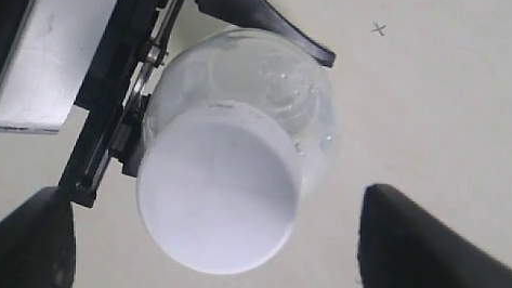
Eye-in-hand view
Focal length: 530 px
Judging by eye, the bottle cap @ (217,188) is 0.13 metres from the camera.
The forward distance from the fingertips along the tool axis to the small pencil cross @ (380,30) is 0.22 metres.
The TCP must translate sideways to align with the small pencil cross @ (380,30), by 0.11 metres right.
